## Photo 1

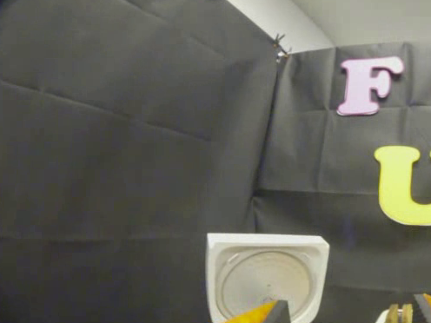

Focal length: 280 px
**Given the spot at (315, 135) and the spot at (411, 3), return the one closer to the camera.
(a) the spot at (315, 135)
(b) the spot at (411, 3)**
a

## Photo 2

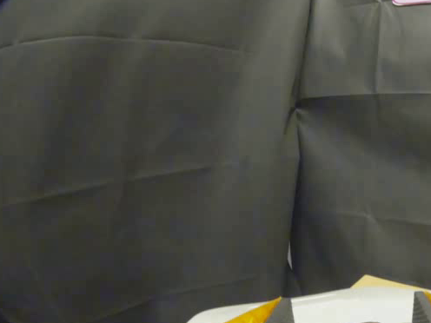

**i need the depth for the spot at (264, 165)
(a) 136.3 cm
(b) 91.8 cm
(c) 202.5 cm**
b

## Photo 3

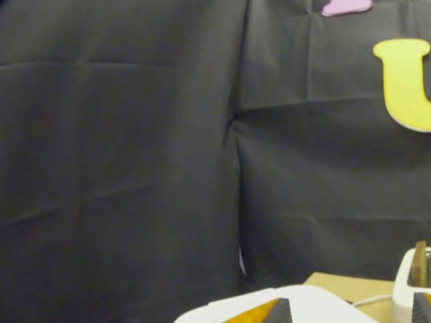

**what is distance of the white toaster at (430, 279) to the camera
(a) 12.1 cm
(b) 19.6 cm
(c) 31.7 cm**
c

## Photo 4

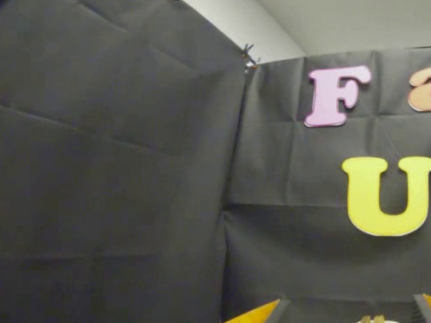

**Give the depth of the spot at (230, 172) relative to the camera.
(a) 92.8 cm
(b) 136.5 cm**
b

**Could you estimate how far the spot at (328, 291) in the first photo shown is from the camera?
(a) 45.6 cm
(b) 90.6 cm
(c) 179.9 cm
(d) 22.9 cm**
b

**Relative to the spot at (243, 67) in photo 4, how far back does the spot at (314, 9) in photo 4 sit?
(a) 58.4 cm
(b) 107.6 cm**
b

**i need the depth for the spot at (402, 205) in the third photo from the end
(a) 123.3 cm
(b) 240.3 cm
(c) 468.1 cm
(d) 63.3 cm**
d

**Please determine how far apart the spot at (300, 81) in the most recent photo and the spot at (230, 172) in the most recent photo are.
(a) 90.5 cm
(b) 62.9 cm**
b

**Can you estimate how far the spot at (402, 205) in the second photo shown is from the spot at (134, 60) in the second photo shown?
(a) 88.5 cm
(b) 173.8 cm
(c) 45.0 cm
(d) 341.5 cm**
a

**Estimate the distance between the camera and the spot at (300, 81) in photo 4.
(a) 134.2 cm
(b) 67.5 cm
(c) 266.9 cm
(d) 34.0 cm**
a

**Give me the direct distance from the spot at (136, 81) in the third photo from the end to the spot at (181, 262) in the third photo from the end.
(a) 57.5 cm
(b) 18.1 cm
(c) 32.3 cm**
a

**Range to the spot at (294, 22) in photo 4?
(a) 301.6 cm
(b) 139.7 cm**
a

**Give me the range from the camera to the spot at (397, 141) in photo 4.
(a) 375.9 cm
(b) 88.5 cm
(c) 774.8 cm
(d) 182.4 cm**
b

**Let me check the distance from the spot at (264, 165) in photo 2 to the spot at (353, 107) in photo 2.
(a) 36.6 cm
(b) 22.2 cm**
a

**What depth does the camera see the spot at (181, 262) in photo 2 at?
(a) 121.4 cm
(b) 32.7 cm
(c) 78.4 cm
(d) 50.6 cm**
c

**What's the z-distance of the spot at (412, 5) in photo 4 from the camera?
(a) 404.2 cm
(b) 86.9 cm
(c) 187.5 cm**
c

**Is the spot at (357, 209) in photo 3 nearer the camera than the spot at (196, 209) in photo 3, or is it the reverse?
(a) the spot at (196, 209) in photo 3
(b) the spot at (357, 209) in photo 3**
b

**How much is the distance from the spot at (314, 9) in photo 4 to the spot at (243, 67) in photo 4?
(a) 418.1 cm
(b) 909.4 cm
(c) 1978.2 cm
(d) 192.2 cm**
d

